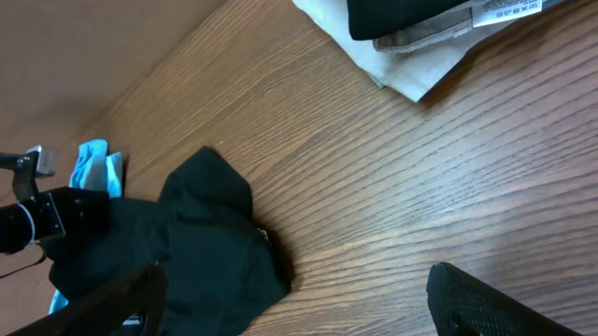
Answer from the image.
Is the black fabric @ <190, 231> found on the right side of the jaws from the camera's view? Write 1 for yes and 0 for no.
=> 0
